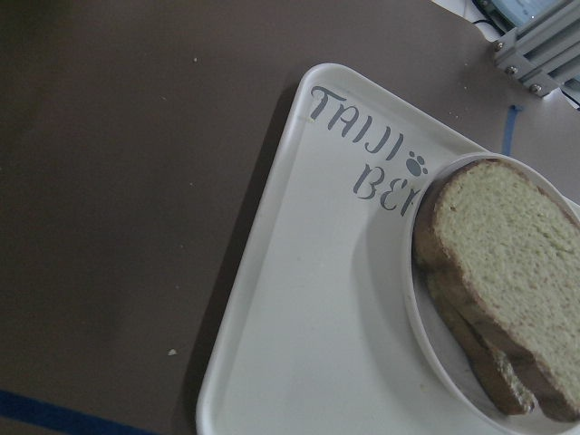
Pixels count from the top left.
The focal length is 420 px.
what depth is the surface at <181, 112> at
Answer in metres. Tell me briefly. Around 0.252 m.
is the camera less than 0.2 m away from the surface at <352, 199>
(Y/N) N
Is the separation between the surface at <14, 37> and the camera under 0.5 m? (Y/N) Y
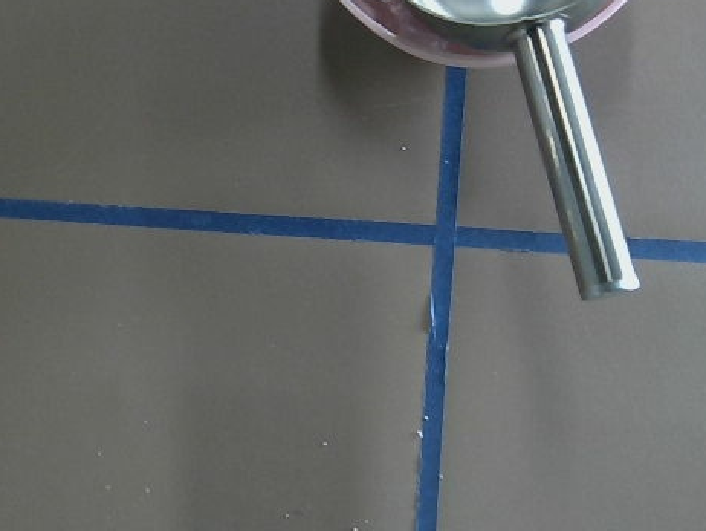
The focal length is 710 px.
what depth is the surface at <402, 374> at
Answer in metres. Tell me briefly. Around 0.342 m.
is the camera less than 0.1 m away from the surface at <642, 439>
(Y/N) N
Is the separation between the surface at <419, 461> and the camera under 0.2 m? (Y/N) N
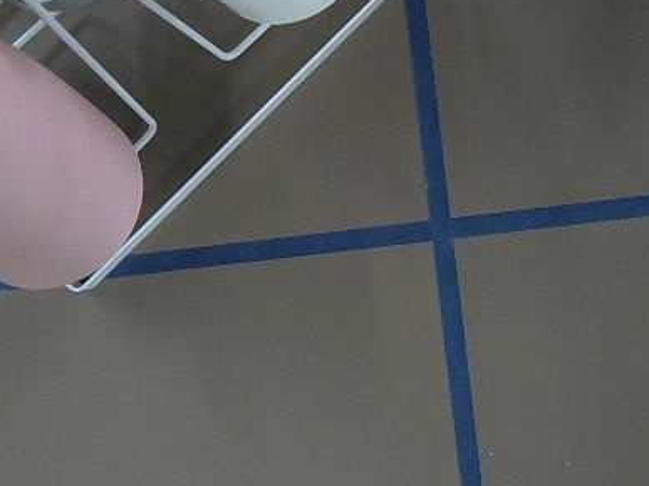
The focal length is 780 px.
what depth is the surface at <374, 106> at
Answer in metres. Tell me briefly. Around 0.364 m.
is the camera less than 0.2 m away from the surface at <7, 387>
(Y/N) N
Is the separation between the surface at <188, 165> and the camera under 0.2 m? (Y/N) N
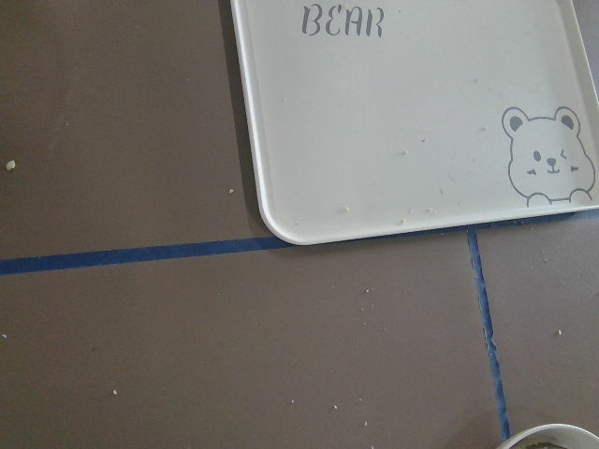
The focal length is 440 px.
what depth is the surface at <421, 341> at
Answer in metres. Tell me briefly. Around 0.364 m.
is the camera less than 0.1 m away from the surface at <124, 334>
(Y/N) N
Is the separation between the surface at <507, 320> and the camera under 0.2 m? (Y/N) N
